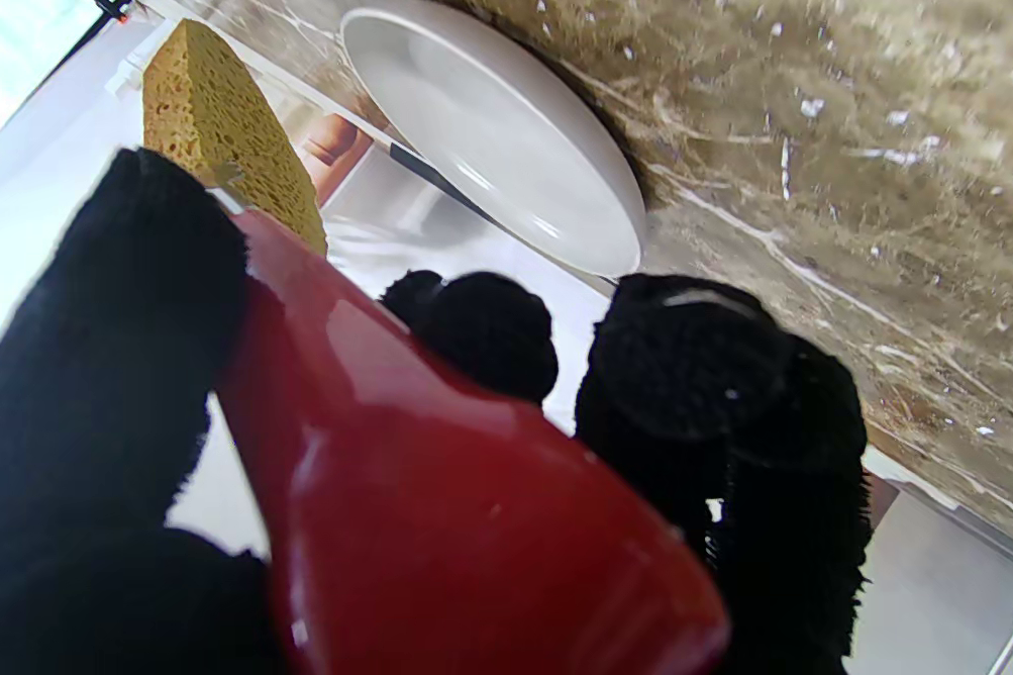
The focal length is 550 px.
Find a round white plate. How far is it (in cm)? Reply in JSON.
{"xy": [484, 110], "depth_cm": 38.2}
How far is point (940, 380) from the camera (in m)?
0.296
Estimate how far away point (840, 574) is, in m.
0.091
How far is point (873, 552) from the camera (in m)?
0.517
